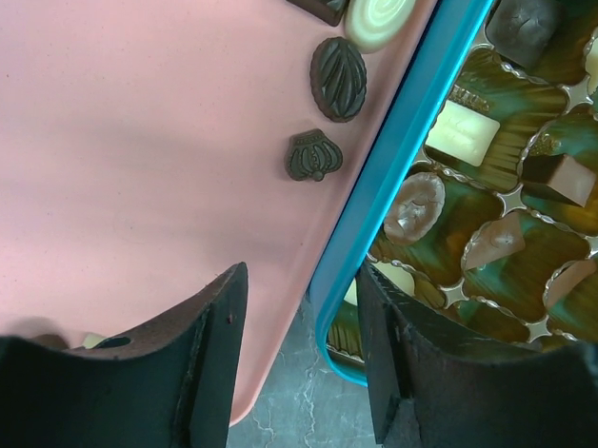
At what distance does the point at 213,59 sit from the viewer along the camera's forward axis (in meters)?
0.17

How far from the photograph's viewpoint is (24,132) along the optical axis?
0.17 meters

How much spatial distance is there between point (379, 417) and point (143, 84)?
6.36 inches

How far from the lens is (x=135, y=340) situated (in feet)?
0.24

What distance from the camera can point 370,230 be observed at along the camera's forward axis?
0.14 meters

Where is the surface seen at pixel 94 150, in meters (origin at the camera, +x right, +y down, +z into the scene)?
(-0.095, -0.034, 0.174)

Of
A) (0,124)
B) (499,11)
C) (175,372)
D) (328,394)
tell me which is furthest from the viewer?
(328,394)

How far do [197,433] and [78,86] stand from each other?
0.16 metres

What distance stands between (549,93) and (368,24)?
0.08 metres

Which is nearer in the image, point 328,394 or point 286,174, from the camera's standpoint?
point 286,174

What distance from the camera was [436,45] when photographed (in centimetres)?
13.1

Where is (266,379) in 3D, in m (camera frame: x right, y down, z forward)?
(-0.019, 0.091, 0.217)

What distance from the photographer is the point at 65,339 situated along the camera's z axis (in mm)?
199

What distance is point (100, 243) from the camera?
186mm

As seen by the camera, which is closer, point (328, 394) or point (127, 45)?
point (127, 45)

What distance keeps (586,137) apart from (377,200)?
0.335 ft

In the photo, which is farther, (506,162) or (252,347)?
(252,347)

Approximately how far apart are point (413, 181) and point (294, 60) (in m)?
0.08

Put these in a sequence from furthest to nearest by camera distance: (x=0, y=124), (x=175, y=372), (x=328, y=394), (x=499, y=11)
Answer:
(x=328, y=394), (x=0, y=124), (x=499, y=11), (x=175, y=372)

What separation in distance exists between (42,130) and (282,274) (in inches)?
5.14

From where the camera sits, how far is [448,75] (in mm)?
121

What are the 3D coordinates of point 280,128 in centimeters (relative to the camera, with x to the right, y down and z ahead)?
(-0.9, -4.4, 17.4)

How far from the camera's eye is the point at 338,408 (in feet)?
0.74
